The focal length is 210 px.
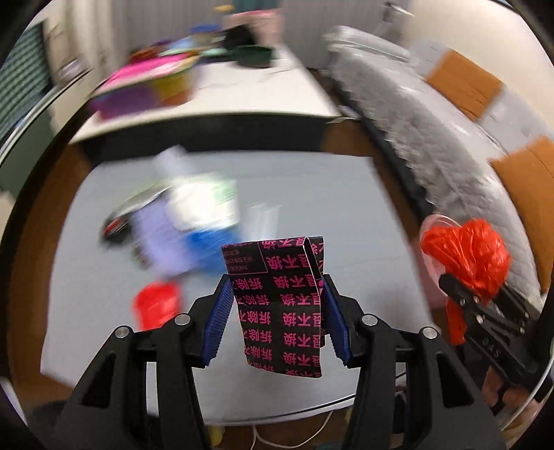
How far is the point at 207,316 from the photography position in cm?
7.6

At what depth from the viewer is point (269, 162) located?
1.333ft

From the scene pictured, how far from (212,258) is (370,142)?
3.740 feet

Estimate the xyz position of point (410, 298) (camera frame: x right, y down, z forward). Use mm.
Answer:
(223, 121, 293)

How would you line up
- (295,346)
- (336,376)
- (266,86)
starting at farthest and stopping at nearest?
(266,86) → (336,376) → (295,346)

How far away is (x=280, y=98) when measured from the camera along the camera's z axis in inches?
15.05

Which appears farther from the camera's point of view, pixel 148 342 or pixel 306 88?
pixel 306 88

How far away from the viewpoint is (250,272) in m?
0.104

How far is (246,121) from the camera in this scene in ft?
1.170

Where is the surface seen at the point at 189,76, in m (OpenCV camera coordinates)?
(-0.179, -0.306, 0.329)

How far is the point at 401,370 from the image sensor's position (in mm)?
224

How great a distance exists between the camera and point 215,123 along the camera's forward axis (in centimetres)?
34.8

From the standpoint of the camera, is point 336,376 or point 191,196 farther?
point 191,196

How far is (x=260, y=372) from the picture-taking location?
0.220 metres

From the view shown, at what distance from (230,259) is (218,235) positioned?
0.539 feet

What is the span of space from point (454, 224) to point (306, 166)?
0.453m

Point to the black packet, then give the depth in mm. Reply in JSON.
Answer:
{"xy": [282, 305], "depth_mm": 101}

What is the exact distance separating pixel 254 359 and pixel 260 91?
46.7 cm
